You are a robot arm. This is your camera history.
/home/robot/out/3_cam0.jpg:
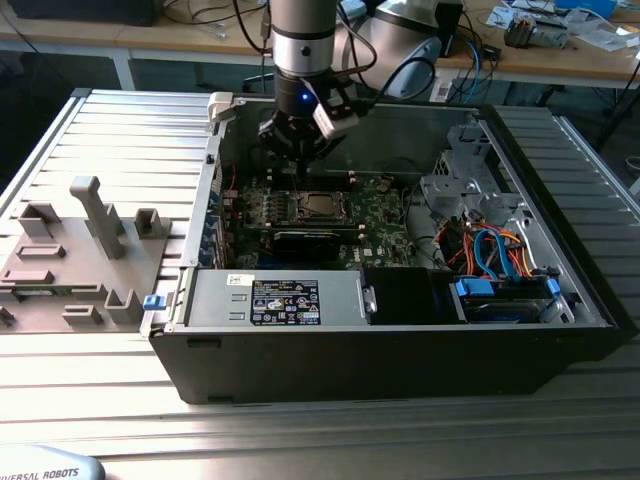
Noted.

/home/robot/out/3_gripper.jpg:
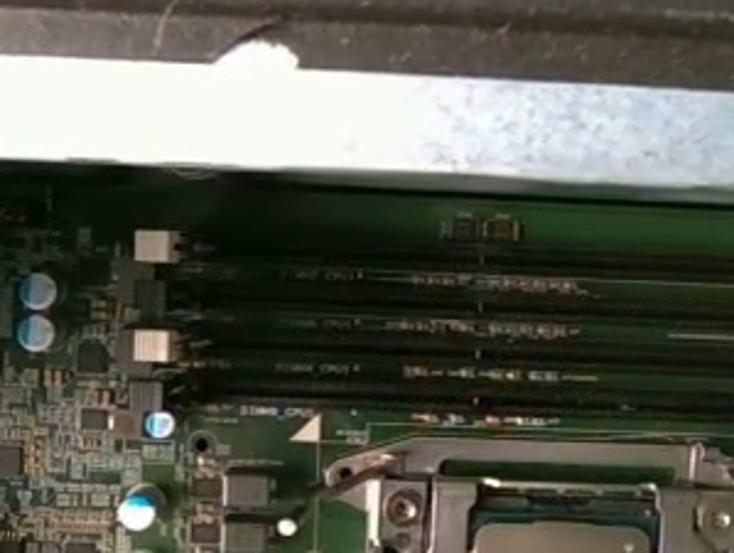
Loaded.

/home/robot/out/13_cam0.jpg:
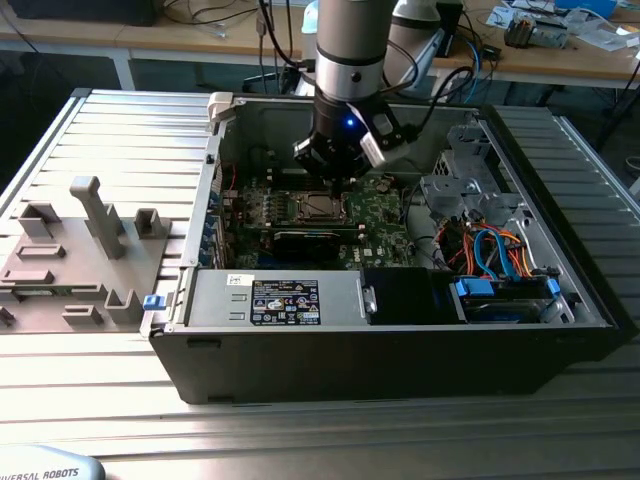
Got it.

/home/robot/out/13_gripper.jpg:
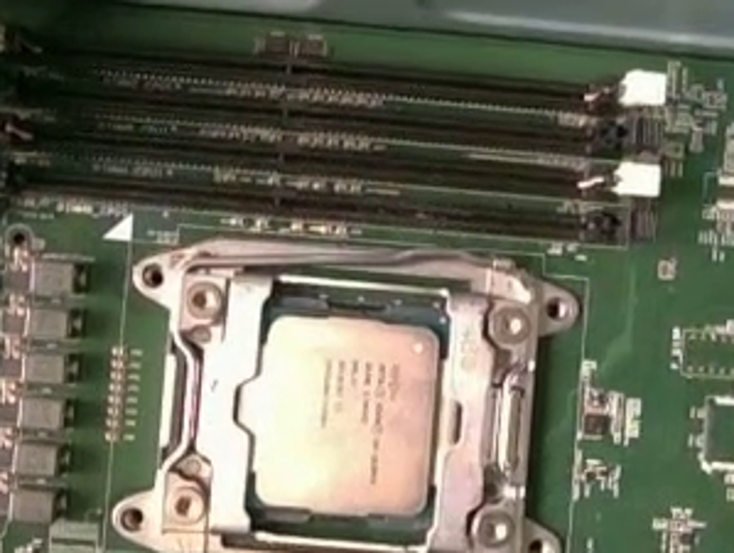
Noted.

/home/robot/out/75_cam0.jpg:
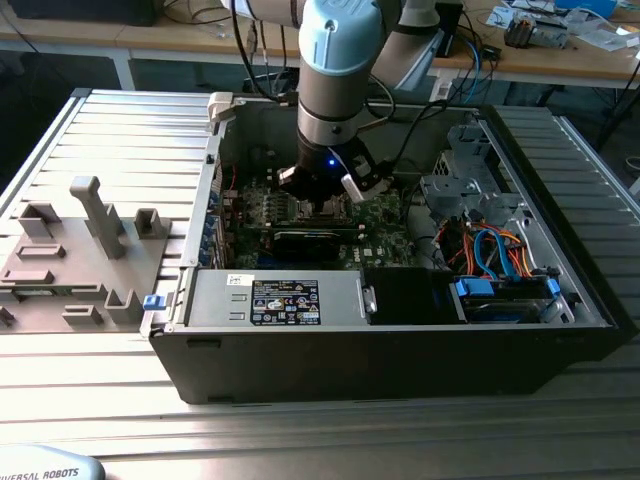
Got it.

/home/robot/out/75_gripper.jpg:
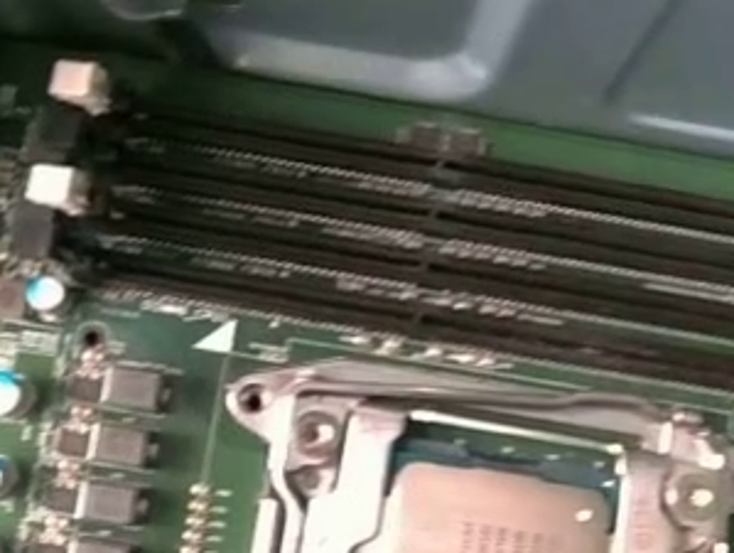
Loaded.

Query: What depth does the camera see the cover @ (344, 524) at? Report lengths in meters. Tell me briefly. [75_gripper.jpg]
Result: Depth: 0.170 m.
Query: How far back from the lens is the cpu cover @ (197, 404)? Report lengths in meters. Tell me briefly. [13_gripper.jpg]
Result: Estimated at 0.220 m.
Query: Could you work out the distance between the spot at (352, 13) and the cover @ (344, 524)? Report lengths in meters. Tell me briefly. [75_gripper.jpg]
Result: 0.091 m or so.
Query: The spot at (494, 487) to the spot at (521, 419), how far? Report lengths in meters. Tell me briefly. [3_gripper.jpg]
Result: 0.016 m
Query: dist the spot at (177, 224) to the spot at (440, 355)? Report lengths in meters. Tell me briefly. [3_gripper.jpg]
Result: Around 0.064 m.
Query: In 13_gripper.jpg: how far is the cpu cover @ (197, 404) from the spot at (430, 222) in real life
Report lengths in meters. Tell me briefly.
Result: About 0.067 m apart.
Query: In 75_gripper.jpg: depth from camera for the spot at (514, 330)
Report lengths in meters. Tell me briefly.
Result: The camera is 0.184 m from the spot at (514, 330).
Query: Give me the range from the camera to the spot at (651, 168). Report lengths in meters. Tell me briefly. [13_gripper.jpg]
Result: Looks like 0.211 m.
